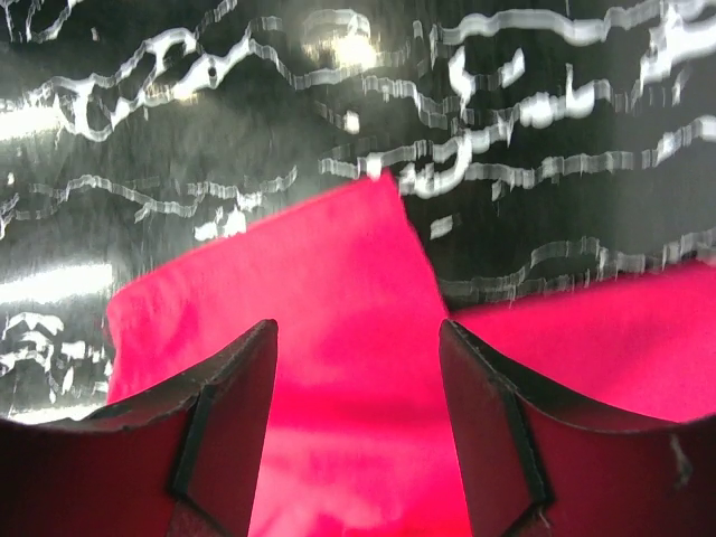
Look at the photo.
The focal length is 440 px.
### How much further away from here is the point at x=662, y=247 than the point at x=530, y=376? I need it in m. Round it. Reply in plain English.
Measured from the camera, the point at x=662, y=247 sits behind the point at x=530, y=376 by 0.09 m.

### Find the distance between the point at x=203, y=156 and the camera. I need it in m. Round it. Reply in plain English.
The point at x=203, y=156 sits 0.20 m from the camera.

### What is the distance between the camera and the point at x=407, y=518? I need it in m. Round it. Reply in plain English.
The distance between the lens and the point at x=407, y=518 is 0.20 m.

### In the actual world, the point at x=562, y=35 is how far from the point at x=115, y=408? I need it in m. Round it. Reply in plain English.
From the point at x=562, y=35 to the point at x=115, y=408 it is 0.19 m.

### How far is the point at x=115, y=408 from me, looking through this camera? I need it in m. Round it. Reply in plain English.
The point at x=115, y=408 has a depth from the camera of 0.08 m.

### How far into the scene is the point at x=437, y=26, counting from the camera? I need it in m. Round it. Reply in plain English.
Along the camera's viewing axis, the point at x=437, y=26 is 0.17 m out.

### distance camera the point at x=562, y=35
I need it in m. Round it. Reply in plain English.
The range from the camera to the point at x=562, y=35 is 0.17 m.

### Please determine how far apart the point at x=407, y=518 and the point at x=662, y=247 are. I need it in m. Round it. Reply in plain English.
The real-world distance between the point at x=407, y=518 and the point at x=662, y=247 is approximately 0.16 m.

